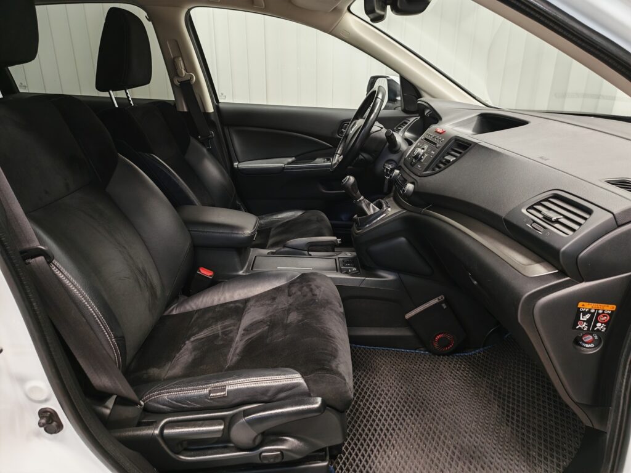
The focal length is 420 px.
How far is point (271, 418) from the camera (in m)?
0.71
